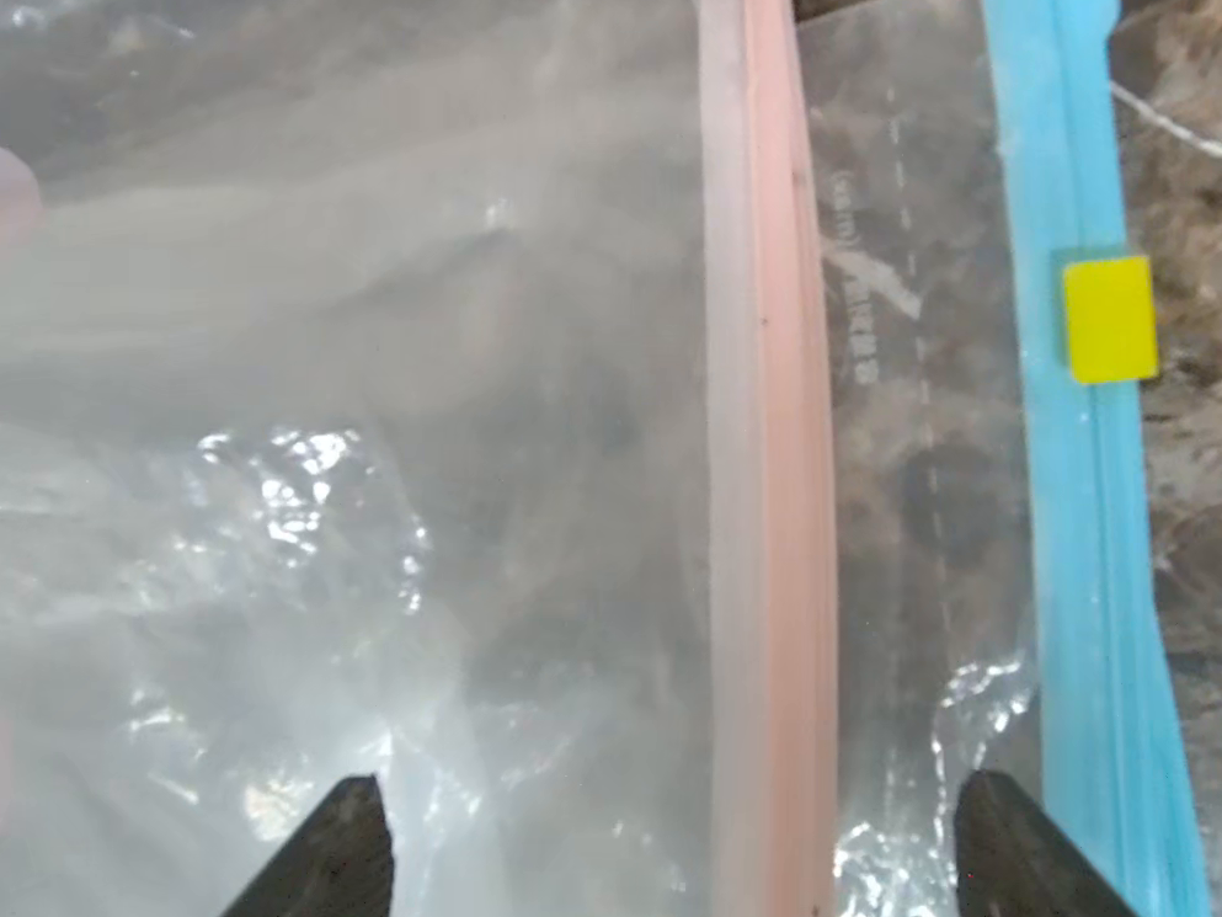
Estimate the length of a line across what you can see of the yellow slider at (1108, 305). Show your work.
Real span ~ 1.5 cm
Edge pixels: (1105, 260), (1115, 381)
Span in pixels = sqrt((1115 - 1105)**2 + (381 - 260)**2) = 121 px
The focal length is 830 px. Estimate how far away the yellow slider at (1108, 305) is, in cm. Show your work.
Distance = focal length * real span / span in pixels = 830 * 1.5 / 121 = 10.3 cm
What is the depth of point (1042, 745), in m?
0.11
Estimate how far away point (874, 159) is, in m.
0.12
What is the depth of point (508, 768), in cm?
13.1
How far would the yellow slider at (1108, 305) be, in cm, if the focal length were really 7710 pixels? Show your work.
Distance = focal length * real span / span in pixels = 7710 * 1.5 / 121 = 95.6 cm
